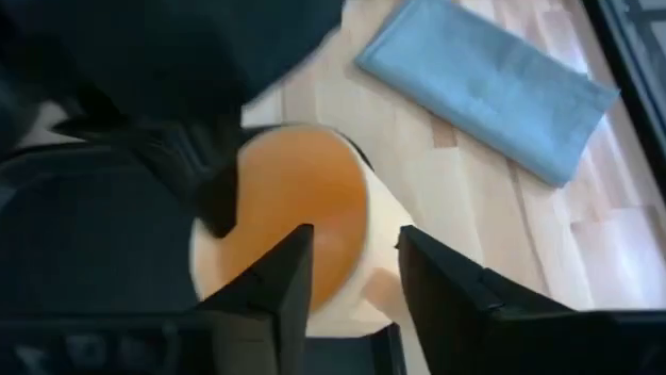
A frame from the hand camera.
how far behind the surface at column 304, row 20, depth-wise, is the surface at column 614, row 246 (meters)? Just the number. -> 0.235
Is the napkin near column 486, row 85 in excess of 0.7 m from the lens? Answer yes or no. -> No.
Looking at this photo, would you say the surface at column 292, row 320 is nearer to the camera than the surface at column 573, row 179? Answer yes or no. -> Yes.
